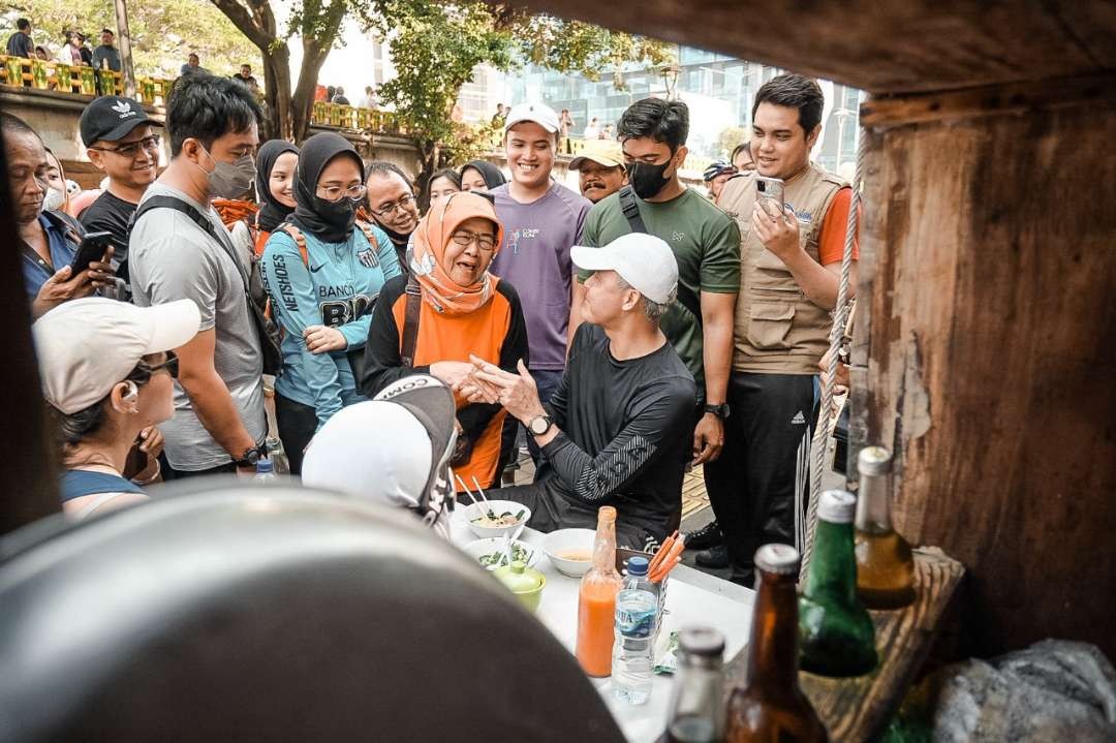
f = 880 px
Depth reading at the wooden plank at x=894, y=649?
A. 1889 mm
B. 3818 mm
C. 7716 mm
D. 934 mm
D
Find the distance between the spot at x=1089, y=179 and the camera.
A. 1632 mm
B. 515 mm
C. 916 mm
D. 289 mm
C
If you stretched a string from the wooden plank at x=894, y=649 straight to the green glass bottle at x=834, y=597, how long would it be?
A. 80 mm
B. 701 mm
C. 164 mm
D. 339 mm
A
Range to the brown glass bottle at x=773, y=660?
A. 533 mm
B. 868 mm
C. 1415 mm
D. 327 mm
B
